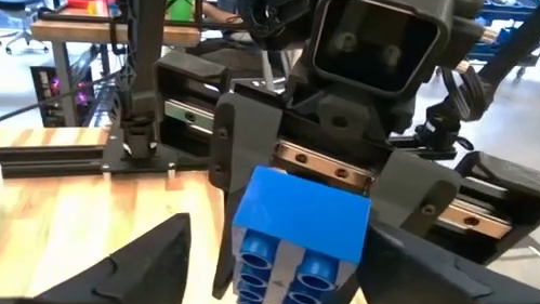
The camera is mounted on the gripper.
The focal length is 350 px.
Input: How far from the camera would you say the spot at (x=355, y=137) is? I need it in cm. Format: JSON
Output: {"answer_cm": 16.4}
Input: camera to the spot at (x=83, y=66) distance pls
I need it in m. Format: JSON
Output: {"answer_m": 2.212}
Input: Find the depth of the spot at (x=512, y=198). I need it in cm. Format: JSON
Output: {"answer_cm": 15.9}
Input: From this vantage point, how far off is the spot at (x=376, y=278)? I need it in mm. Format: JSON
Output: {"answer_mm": 90}
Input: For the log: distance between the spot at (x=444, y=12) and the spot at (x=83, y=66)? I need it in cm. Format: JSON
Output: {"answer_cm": 249.1}
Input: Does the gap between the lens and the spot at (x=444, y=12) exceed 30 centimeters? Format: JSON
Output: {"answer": false}
